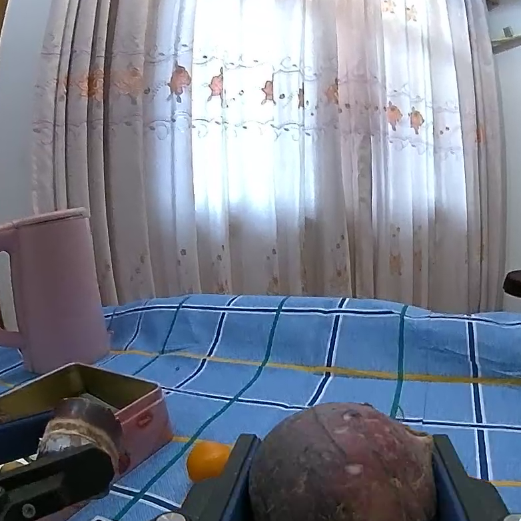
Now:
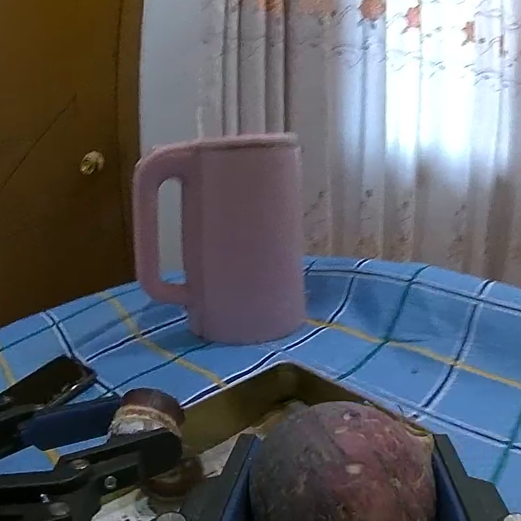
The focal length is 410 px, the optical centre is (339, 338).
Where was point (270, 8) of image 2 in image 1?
[92, 94]
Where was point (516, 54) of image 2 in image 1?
[316, 103]
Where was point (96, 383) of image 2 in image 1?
out of view
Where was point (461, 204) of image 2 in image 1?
[271, 248]
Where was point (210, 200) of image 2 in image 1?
[28, 264]
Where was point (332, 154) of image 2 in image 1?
[148, 221]
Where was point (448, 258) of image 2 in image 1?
hidden
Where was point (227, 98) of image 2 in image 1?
[57, 180]
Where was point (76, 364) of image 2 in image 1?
out of view
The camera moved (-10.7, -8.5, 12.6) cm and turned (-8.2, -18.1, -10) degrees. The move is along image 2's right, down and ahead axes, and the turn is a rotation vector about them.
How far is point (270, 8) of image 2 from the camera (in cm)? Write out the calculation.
Same point in image 1: (92, 94)
Lens distortion: too large to triangulate
Estimated depth ≈ 74.7 cm
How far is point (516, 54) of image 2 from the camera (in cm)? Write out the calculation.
Same point in image 1: (316, 103)
Lens distortion: too large to triangulate
Estimated depth ≈ 103.4 cm
